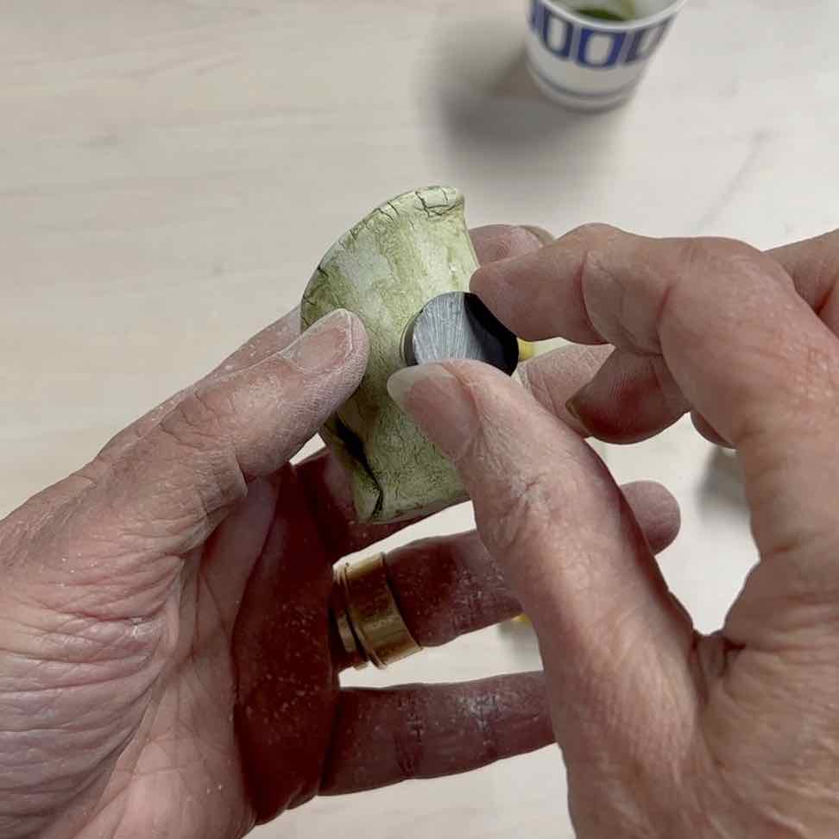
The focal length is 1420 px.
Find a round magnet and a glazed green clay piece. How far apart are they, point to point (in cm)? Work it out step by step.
Round magnet: pixel (459, 334), depth ≈ 25.4 cm
Glazed green clay piece: pixel (386, 305), depth ≈ 25.9 cm
Difference across the image ≈ 1.4 cm
Depth difference = 25.9 - 25.4 = 0.5 cm
Distance = √(difference across the image² + depth difference²) = √(1.4² + 0.5²) = 1.5 cm
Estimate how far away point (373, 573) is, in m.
0.32
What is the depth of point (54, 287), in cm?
38.9
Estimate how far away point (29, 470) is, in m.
0.37
